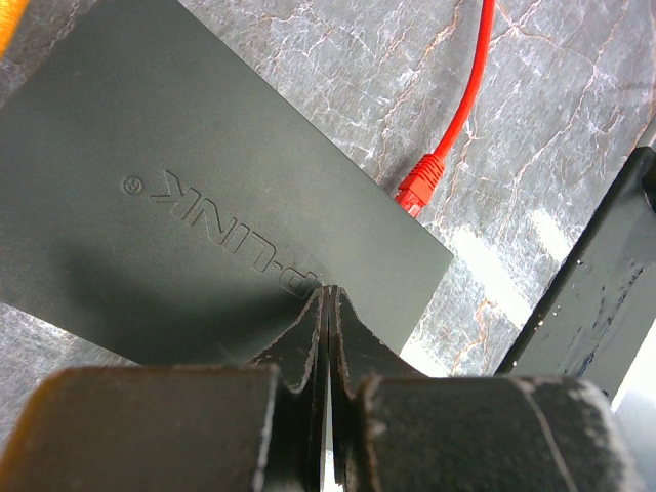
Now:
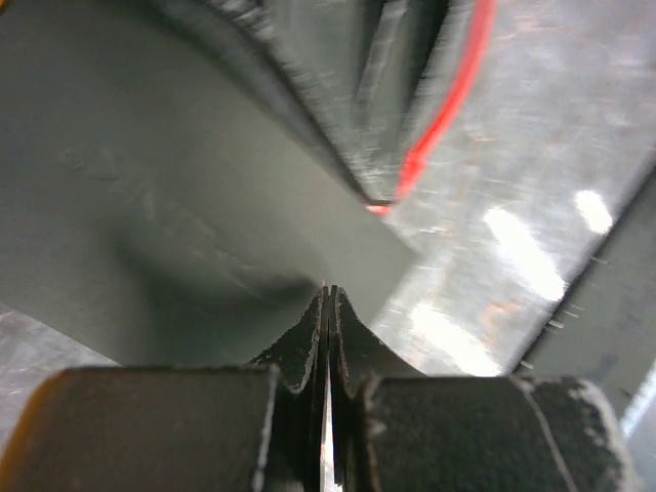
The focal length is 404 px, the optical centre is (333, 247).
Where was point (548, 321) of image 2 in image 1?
[533, 320]
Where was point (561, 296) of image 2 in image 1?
[543, 295]
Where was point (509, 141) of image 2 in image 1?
[495, 143]
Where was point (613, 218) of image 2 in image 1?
[587, 221]
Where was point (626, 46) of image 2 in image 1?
[594, 61]
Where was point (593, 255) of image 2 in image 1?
[571, 256]
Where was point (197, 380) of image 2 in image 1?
on the gripper
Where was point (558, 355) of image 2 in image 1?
[541, 353]
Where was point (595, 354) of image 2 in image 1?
[574, 352]
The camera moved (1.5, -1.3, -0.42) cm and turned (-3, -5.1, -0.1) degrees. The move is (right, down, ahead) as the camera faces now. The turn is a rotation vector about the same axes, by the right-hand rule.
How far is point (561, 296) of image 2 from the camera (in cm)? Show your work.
Match in image 1: (543, 295)
Lens distortion: small
Without the rotation = (543, 295) rotated by (3, 5.1, 0.1) degrees = (590, 276)
Parallax in x = 590 − 561 = 29 px
Pixels from centre = 590 − 333 = 257 px
Depth = (focal length × move right − pixels from centre × move ahead) ÷ parallax = (404 × 1.5 − 257 × (-0.42)) ÷ 29 = (606 − (-107.94)) ÷ 29 = 713.94 ÷ 29 = 24.6 cm
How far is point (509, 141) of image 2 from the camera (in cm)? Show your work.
Match in image 1: (495, 143)
Lens distortion: small
Without the rotation = (495, 143) rotated by (3, 5.1, 0.1) degrees = (542, 116)
Parallax in x = 542 − 509 = 33 px
Pixels from centre = 542 − 333 = 209 px
Depth = (focal length × move right − pixels from centre × move ahead) ÷ parallax = (404 × 1.5 − 209 × (-0.42)) ÷ 33 = (606 − (-87.78)) ÷ 33 = 693.78 ÷ 33 = 21.0 cm
